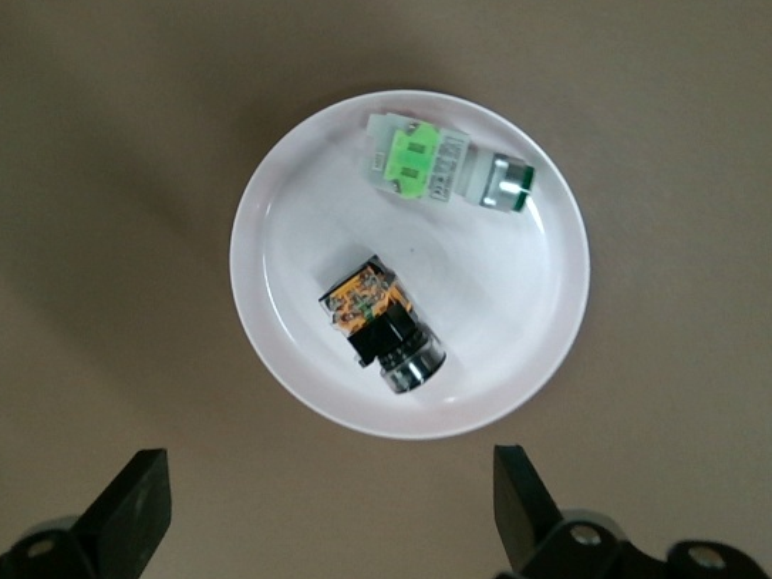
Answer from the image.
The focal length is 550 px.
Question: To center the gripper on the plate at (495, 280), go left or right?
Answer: right

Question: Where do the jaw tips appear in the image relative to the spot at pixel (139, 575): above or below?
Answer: above

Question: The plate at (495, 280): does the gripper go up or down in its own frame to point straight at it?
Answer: up

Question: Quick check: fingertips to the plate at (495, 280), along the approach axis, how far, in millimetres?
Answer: 133

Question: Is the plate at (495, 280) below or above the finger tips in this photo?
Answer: above

